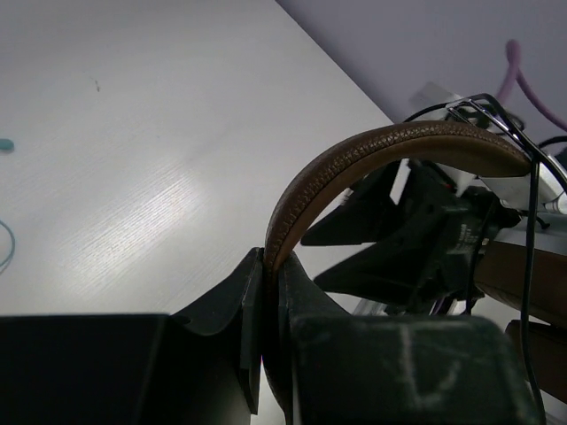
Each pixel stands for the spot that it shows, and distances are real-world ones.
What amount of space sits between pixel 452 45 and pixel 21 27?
27.01 inches

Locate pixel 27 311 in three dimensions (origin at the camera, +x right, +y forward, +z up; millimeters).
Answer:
(-277, 367, -100)

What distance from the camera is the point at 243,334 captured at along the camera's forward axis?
7.3cm

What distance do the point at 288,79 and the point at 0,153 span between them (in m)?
0.47

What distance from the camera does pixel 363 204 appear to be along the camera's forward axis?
311 millimetres

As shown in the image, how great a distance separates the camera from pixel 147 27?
0.57 m

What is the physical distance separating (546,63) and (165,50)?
2.049 ft

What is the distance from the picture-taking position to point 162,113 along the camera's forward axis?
0.53 meters

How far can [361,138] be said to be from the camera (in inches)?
4.85

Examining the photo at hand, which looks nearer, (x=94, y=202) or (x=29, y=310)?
(x=29, y=310)

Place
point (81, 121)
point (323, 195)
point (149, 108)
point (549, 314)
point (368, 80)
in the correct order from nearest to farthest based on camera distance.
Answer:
point (323, 195), point (549, 314), point (81, 121), point (149, 108), point (368, 80)

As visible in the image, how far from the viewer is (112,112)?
491 millimetres

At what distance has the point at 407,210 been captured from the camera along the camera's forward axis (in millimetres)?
297

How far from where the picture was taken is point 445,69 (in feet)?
2.14

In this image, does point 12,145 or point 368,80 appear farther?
point 368,80

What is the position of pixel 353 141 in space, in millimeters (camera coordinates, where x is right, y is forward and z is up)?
(24, 124, 27)

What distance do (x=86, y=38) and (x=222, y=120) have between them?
0.23 metres

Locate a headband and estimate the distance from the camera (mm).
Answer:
(372,150), 120 mm
